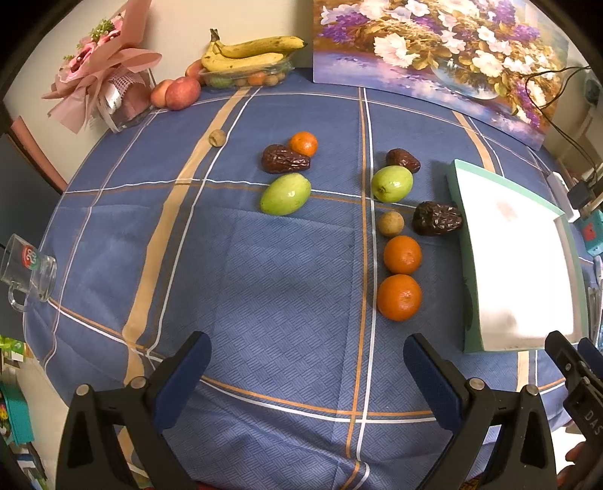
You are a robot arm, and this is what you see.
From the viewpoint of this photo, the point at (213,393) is 166 mm away.
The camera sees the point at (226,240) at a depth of 222 mm.
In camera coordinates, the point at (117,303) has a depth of 197 mm.
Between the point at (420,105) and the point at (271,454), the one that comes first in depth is the point at (271,454).
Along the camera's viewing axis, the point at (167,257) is 217 mm out.
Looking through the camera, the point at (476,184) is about 243 mm away.
